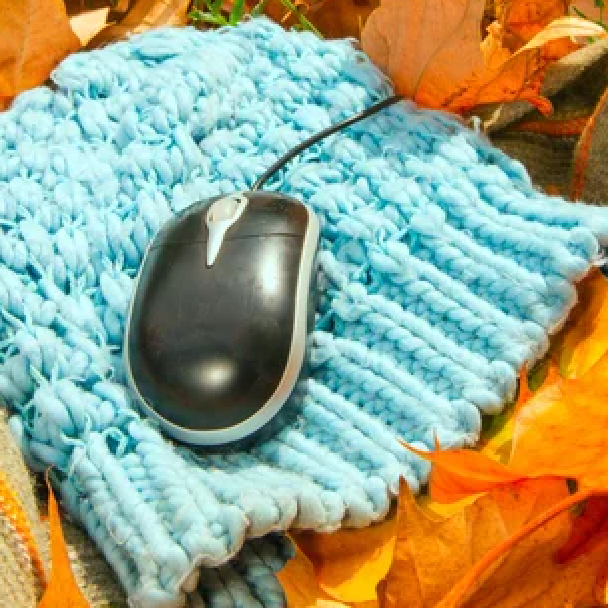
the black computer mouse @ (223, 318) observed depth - 80.6 cm
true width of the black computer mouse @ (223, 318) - 7.1 cm
